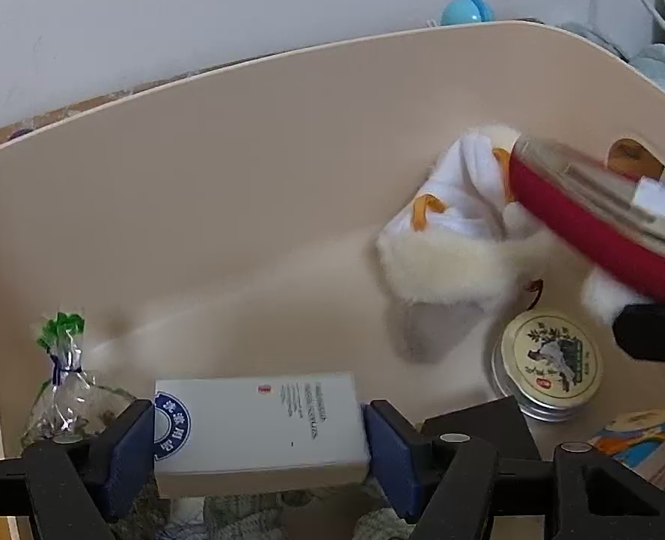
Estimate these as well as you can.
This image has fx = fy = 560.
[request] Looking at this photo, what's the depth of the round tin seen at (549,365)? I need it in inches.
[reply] The round tin seen at (549,365) sits about 9 inches away.
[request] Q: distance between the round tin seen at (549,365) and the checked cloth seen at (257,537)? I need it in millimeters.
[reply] About 144 millimeters.
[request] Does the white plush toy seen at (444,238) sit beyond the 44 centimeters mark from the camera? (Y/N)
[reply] N.
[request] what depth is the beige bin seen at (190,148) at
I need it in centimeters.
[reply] About 21 centimeters from the camera.
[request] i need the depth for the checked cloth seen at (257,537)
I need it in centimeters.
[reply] Roughly 16 centimeters from the viewpoint.
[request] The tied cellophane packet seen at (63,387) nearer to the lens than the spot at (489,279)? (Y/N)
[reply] Y.
